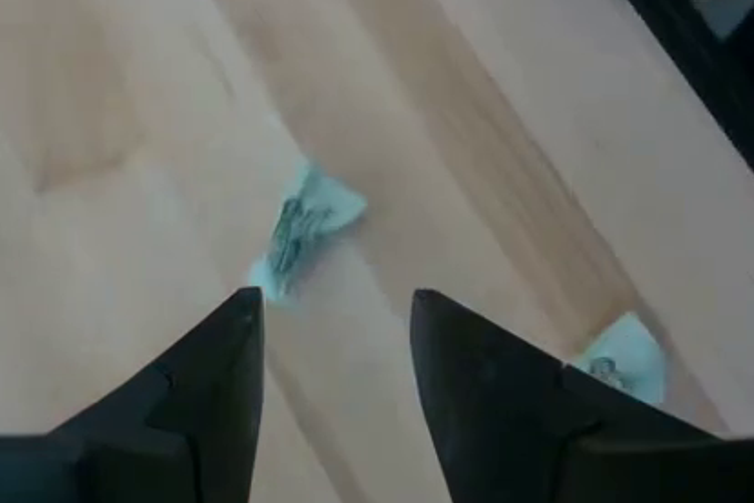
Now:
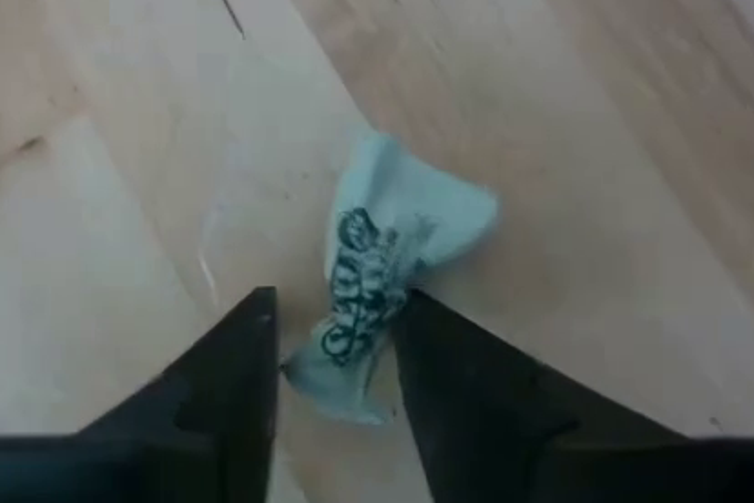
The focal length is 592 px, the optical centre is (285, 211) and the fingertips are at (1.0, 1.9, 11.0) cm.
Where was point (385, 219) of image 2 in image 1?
[307, 205]
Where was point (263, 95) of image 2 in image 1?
[246, 137]
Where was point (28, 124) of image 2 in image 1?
[115, 145]
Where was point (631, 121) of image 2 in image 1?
[442, 158]
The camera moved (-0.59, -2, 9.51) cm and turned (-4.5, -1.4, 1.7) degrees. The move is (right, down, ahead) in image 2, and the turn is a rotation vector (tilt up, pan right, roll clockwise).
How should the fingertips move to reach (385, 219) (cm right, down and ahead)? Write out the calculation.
Match in image 1: (307, 205)
Lens distortion: small
Without the rotation = (307, 205) rotated by (4.5, 1.4, -1.7) degrees = (321, 157)
Disparity in x = 321 - 385 = -64 px
Pixels from centre = 321 - 285 = 36 px
Depth = (focal length * move right - pixels from centre * move ahead) / disparity = (592 * (-0.59) - 36 * 9.51) / (-64) = (-349.28 - 342.36) / (-64) = -691.64 / (-64) = 10.8 cm
Right of the camera = (x - centre x) * depth / focal length = (385 - 285) * 10.8 / 592 = 1.8 cm
Down from the camera = (y - centre y) * depth / focal length = (219 - 211) * 10.8 / 592 = 0.1 cm
From the fingertips = (right, down, depth) - fingertips = (1.8, 0.1, 10.8) - (1.0, 1.9, 11.0) = (0.8, -1.8, -0.2) cm
If I closed now, would that point be between the fingertips? maybe
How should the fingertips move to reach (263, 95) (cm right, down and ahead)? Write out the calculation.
Match in image 1: (246, 137)
Lens distortion: small
Without the rotation = (246, 137) rotated by (4.5, 1.4, -1.7) degrees = (257, 90)
Disparity in x = 257 - 263 = -6 px, too small to triangulate
Depth by eye ≈ 11.6 cm
Right of the camera = (x - centre x) * depth / focal length = (263 - 285) * 11.6 / 592 = -0.4 cm
Down from the camera = (y - centre y) * depth / focal length = (95 - 211) * 11.6 / 592 = -2.3 cm
From the fingertips = (right, down, depth) - fingertips = (-0.4, -2.3, 11.6) - (1.0, 1.9, 11.0) = (-1.4, -4.2, 0.6) cm
If I closed now, would that point be between the fingertips? no
